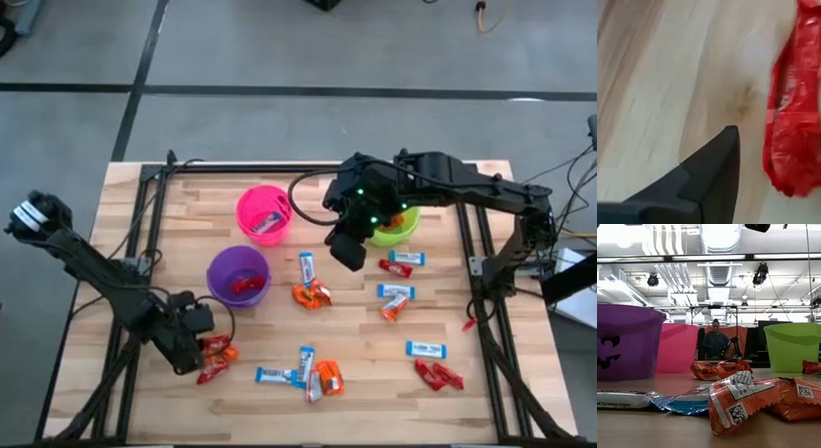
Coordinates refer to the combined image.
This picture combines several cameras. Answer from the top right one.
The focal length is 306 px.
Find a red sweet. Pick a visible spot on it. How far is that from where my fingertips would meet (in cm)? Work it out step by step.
Where the fingertips would meet: pixel (782, 139), depth ≈ 11.0 cm
Red sweet: pixel (807, 125), depth ≈ 11.3 cm
Ahead = object depth − fingertip depth = 11.3 − 11.0 = 0.3 cm
Right of the fingertips ≈ 1.0 cm
Down from the fingertips ≈ -0.4 cm
Straight-line distance = √(ahead² + right² + down²) = √(0.3² + 1.0² + (-0.4)²) = 1.1 cm
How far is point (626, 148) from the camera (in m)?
0.124
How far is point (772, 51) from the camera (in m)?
0.131
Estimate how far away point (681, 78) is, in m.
0.127
